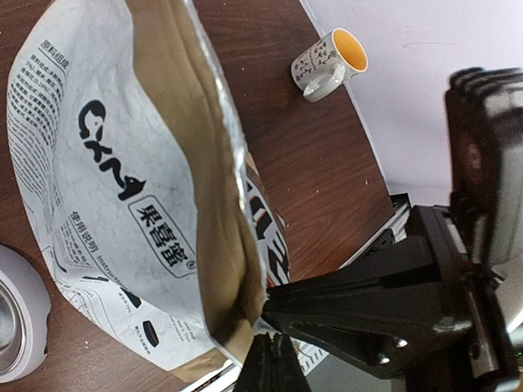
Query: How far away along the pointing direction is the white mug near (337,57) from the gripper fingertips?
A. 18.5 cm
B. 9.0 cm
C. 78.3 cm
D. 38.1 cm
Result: D
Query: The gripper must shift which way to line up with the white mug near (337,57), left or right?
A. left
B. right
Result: B
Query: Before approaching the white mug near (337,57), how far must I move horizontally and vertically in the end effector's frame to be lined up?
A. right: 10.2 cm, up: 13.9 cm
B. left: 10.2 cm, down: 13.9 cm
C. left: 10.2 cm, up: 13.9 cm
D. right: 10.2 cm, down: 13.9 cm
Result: A
